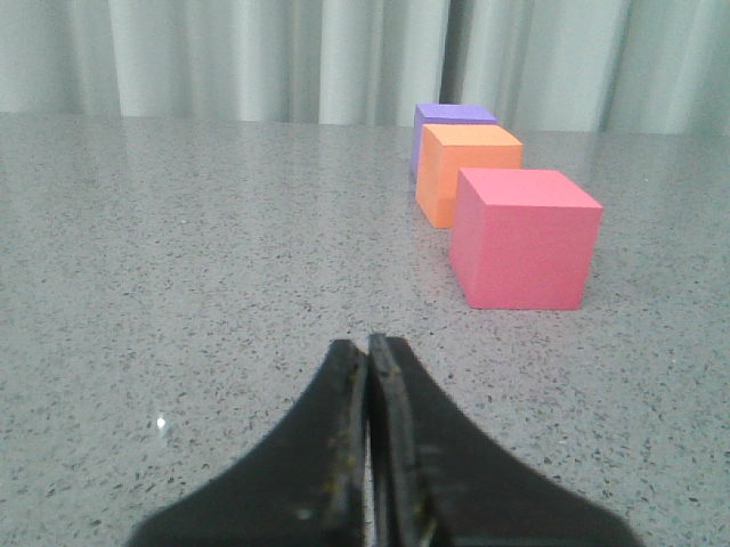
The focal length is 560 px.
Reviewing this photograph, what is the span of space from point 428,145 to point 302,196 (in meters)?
0.109

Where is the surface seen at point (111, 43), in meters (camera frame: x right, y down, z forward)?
(-0.294, -0.236, 0.652)

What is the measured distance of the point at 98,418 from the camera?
216 millimetres

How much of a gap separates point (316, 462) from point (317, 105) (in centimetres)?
67.1

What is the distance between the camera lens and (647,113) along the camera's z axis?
0.743 m

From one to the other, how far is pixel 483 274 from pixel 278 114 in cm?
48.0

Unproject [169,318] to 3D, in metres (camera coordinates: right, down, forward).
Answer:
(-0.098, 0.035, 0.279)

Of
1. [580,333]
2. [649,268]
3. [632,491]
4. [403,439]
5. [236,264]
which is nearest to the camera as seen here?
[403,439]

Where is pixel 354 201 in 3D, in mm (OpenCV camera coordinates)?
(-10, -38, 447)

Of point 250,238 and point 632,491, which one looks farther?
point 250,238

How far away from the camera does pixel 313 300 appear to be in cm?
30.2

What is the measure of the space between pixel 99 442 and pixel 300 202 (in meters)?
0.261

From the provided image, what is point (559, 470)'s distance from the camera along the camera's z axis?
20.4 centimetres

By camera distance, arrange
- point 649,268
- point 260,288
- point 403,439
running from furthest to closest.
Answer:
point 649,268 > point 260,288 > point 403,439

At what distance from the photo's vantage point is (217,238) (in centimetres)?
36.8

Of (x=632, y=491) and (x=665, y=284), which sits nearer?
(x=632, y=491)

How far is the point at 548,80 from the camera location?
0.712 meters

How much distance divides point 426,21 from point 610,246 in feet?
1.254

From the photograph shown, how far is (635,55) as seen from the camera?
28.45 inches

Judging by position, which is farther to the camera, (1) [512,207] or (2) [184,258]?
(2) [184,258]

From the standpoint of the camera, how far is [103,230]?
0.371 m

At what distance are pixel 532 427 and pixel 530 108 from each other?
0.588 meters

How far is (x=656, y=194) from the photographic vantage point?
19.63 inches
